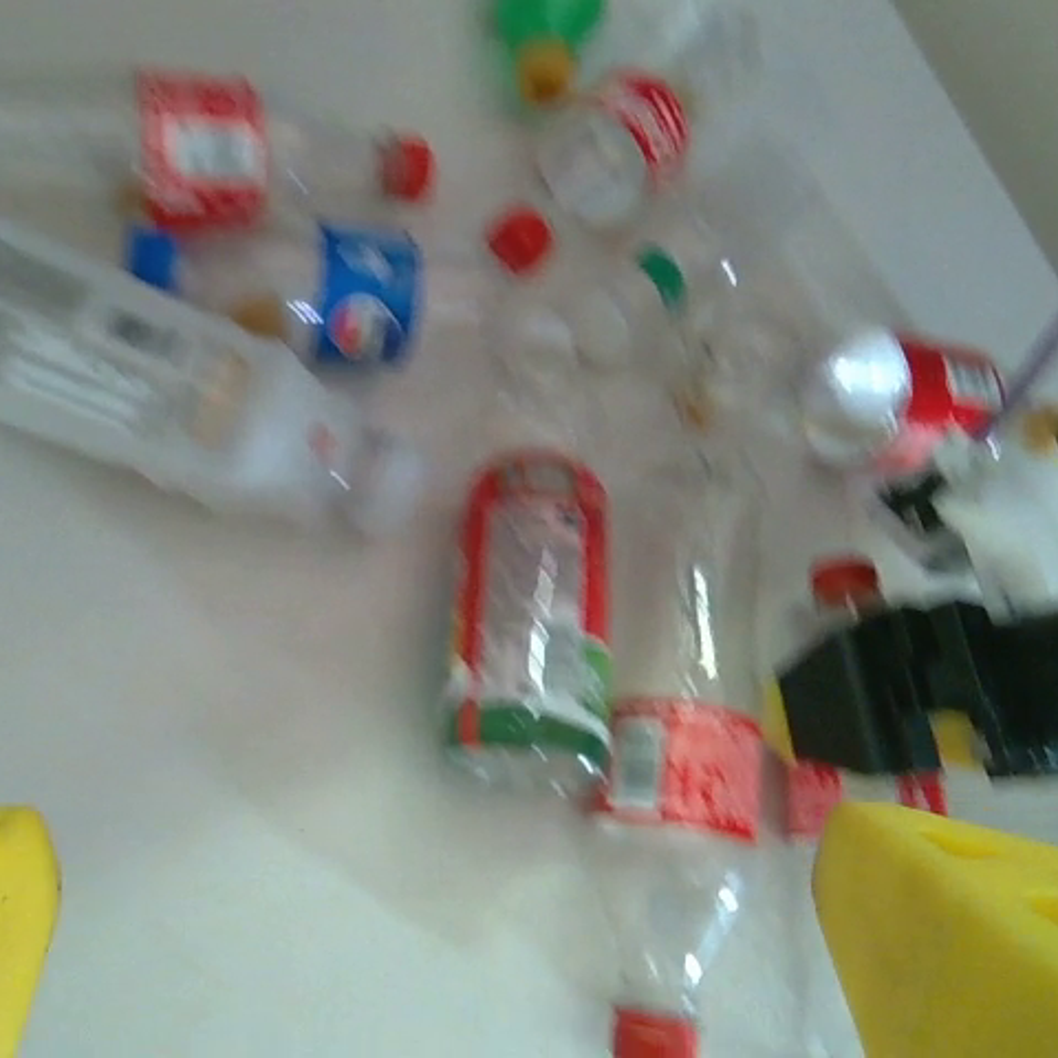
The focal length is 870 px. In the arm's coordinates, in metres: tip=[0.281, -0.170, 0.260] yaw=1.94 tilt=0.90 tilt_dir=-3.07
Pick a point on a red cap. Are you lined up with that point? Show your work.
Red cap: pixel (519, 236)
Spot straight below the gripper: (197, 881)
Error right in the image ≈ 0.118 m
Error up in the image ≈ 0.276 m
Image right, in the arm's axes = (cos(yaw), sin(yaw)) = (cos(1.94), sin(1.94)) = (-0.361, 0.933)
Image up, in the arm's axes = (-sin(yaw), cos(yaw)) = (-0.933, -0.361)
Move = error right × image right + error up × image up = 0.118 × (-0.361, 0.933) + 0.276 × (-0.933, -0.361) = (-0.300, 0.010) m
Goal = tip + move = (0.281, -0.170) + (-0.300, 0.010) = (-0.019, -0.160) m
Distance to move = √((-0.300)² + 0.010²) = 0.300 m
Lined up (within 0.02 m)? 0.300 ≥ 0.02, so no
